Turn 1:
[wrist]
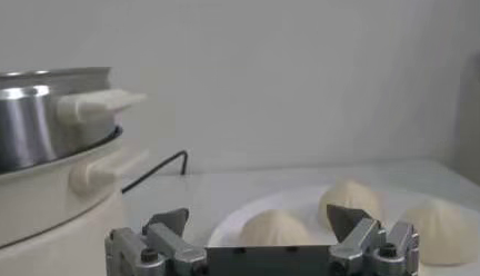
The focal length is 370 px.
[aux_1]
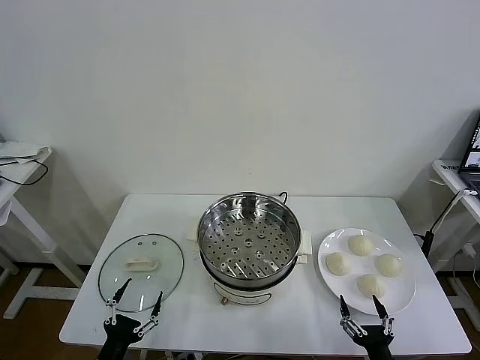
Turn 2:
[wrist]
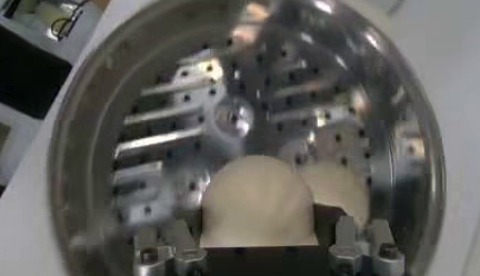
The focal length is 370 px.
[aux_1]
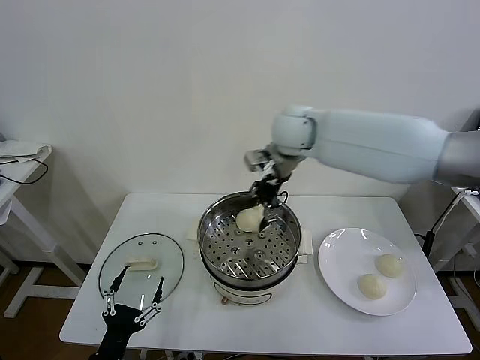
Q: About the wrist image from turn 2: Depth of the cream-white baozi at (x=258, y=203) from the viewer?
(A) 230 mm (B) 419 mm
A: A
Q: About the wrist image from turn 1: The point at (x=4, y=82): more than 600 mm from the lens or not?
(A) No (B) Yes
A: A
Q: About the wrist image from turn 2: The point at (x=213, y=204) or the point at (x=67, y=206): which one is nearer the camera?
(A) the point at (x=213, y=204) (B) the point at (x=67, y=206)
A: A
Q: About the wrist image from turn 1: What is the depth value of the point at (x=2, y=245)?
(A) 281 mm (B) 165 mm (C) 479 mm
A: A
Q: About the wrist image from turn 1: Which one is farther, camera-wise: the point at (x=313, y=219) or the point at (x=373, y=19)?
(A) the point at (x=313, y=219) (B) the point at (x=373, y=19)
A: B
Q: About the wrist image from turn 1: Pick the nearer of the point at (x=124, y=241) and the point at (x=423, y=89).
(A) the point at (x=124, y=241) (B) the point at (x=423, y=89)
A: A
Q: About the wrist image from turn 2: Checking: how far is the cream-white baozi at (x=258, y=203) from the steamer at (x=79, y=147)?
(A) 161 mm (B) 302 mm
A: A
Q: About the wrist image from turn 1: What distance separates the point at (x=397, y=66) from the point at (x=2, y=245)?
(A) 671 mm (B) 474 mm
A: A
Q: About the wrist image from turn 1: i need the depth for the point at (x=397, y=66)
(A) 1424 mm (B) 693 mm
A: B
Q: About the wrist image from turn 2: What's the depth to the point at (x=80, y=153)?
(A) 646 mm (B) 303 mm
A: B
